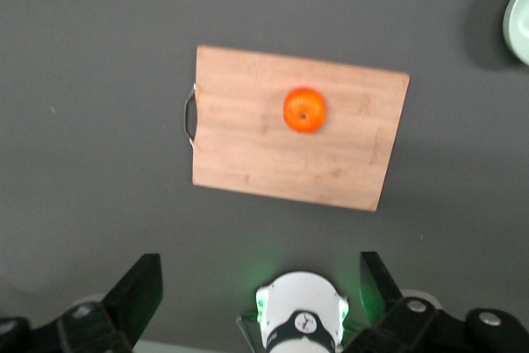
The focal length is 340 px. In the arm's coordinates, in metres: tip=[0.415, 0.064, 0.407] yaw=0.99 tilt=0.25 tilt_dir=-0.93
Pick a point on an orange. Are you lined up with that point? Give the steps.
Orange: at (304, 104)
Spot straight below the gripper: (296, 113)
Error right in the image ~ 0.012 m
Error up in the image ~ 0.013 m
Image right, in the arm's axes = (cos(yaw), sin(yaw)) = (cos(0.99), sin(0.99)) = (0.549, 0.836)
Image up, in the arm's axes = (-sin(yaw), cos(yaw)) = (-0.836, 0.549)
Move = error right * image right + error up * image up = 0.012 * (0.549, 0.836) + 0.013 * (-0.836, 0.549) = (-0.004, 0.017) m
New position = tip + move = (0.415, 0.064) + (-0.004, 0.017) = (0.411, 0.081) m
Distance to move = sqrt((-0.004)**2 + 0.017**2) = 0.017 m
Lined up (within 0.02 m)? 0.017 < 0.02, so yes
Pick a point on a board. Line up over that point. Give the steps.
Board: at (246, 150)
Spot straight below the gripper: (296, 113)
Error right in the image ~ -0.087 m
Error up in the image ~ -0.076 m
Image right, in the arm's axes = (cos(yaw), sin(yaw)) = (cos(0.99), sin(0.99)) = (0.549, 0.836)
Image up, in the arm's axes = (-sin(yaw), cos(yaw)) = (-0.836, 0.549)
Move = error right * image right + error up * image up = -0.087 * (0.549, 0.836) + (-0.076) * (-0.836, 0.549) = (0.016, -0.114) m
New position = tip + move = (0.415, 0.064) + (0.016, -0.114) = (0.431, -0.050) m
Distance to move = sqrt(0.016**2 + (-0.114)**2) = 0.115 m
Lined up before moving (within 0.02 m)? 0.115 >= 0.02, so no
